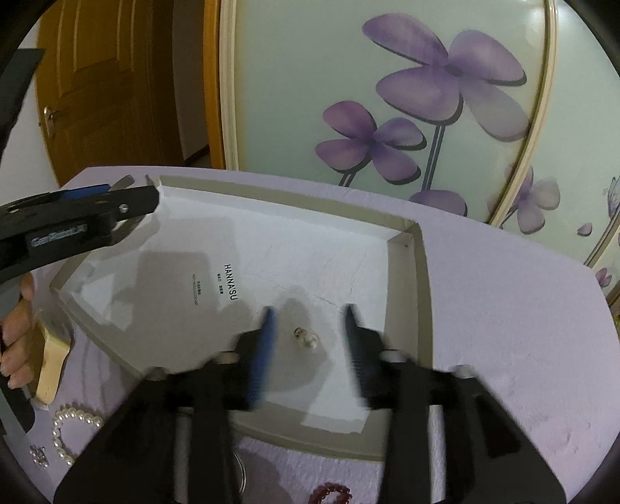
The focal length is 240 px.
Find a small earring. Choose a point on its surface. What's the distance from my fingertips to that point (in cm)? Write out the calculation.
Where the fingertips would meet: pixel (311, 317), depth: about 12.9 cm
Small earring: pixel (305, 337), depth: about 14.2 cm
Ahead = object depth - fingertip depth = 14.2 - 12.9 = 1.3 cm
Right of the fingertips: about -0.3 cm
Down from the fingertips: about 1.7 cm
Distance = sqrt(ahead^2 + right^2 + down^2) = sqrt(1.3^2 + (-0.3)^2 + 1.7^2) = 2.2 cm
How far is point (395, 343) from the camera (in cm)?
14.0
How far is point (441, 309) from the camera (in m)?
0.168
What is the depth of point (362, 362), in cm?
7.7
